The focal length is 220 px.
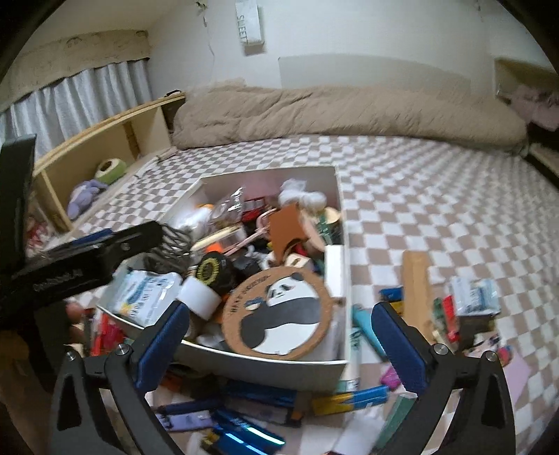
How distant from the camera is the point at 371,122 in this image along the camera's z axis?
73.7cm

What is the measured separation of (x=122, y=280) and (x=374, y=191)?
52.0 centimetres

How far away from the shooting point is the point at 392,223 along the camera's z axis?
1.236 feet

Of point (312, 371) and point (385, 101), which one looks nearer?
point (312, 371)

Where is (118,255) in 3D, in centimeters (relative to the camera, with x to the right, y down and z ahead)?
(-9.5, 0.8, 9.9)

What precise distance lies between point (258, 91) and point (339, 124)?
1.531ft

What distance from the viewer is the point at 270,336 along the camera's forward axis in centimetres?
15.7

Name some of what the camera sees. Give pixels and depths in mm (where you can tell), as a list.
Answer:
- round cork coaster [279, 315]: 169 mm
- blue lighter [244, 434]
- wooden block [415, 290]: 242 mm
- small packet [473, 294]

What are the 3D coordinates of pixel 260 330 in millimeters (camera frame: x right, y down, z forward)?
(-17, 72, 163)

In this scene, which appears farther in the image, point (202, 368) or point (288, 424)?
point (202, 368)

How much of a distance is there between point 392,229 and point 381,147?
0.47 m

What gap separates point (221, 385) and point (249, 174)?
0.33 m

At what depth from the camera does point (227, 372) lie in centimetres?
17.7

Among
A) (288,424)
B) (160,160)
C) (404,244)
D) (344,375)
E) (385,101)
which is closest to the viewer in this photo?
(288,424)

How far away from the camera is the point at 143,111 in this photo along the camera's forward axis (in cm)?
71.6

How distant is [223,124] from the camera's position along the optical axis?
2.852 feet

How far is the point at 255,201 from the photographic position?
345mm

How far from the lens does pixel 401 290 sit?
0.26 meters
